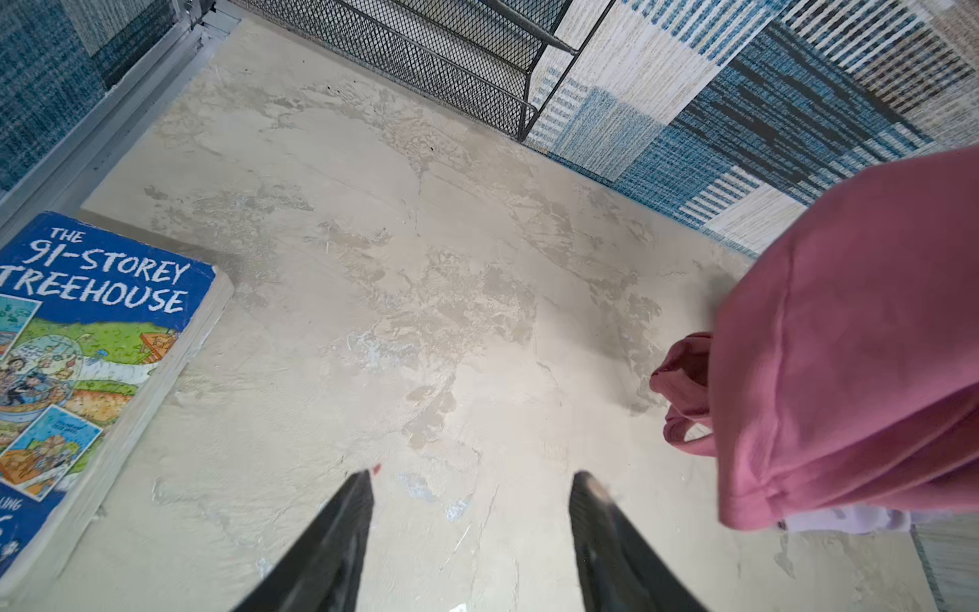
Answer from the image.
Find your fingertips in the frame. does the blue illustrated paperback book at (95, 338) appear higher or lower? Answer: In the frame, the blue illustrated paperback book at (95, 338) appears higher than the fingertips.
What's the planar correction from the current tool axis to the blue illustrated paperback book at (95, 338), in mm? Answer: Aligning the claw with the blue illustrated paperback book at (95, 338) in the tool frame takes 247 mm to the left and 38 mm down.
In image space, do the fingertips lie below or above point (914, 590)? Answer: In the photo, the fingertips are above point (914, 590).
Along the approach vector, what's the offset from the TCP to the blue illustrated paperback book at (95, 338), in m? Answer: The blue illustrated paperback book at (95, 338) is 0.133 m ahead.
